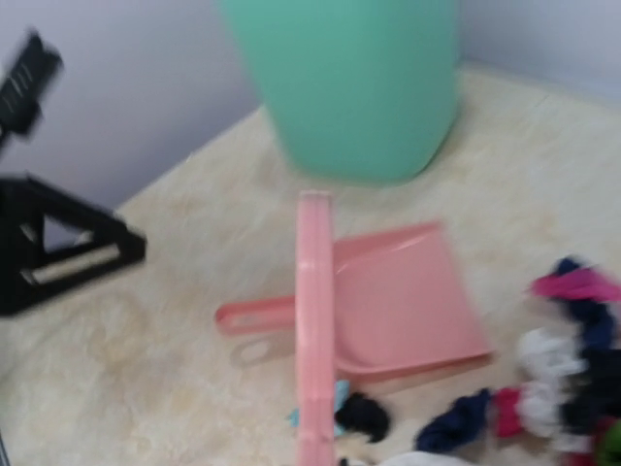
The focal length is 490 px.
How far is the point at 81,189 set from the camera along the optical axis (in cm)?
64.0

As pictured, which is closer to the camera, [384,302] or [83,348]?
[384,302]

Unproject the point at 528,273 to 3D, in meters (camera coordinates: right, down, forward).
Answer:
(0.184, 0.033, 0.388)

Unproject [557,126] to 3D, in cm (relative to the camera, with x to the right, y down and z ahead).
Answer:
(27.8, -11.8, 50.5)

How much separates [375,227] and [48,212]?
31.9 centimetres

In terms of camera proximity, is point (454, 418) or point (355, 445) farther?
point (355, 445)

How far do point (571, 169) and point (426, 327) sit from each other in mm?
231

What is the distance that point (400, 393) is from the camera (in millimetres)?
348

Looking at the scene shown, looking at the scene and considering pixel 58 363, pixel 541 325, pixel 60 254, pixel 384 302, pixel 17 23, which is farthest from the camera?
pixel 17 23

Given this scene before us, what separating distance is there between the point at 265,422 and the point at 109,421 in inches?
5.73

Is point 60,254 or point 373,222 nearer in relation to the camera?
point 60,254

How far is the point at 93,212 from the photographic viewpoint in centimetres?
23.9

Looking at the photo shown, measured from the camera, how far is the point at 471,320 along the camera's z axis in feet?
1.226

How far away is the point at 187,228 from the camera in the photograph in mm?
557

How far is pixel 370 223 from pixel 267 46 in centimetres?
19.4

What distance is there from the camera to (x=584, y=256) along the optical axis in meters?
0.382

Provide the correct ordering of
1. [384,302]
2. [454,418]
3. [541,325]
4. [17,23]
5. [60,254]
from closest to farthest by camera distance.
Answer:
[454,418] → [60,254] → [541,325] → [384,302] → [17,23]

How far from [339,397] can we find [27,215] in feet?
0.763

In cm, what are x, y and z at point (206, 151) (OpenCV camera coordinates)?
(-13.7, -11.2, 66.9)

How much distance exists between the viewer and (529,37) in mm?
569

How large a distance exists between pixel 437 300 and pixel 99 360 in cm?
32.0

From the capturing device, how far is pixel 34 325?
0.515 metres

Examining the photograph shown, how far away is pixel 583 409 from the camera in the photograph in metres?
0.267
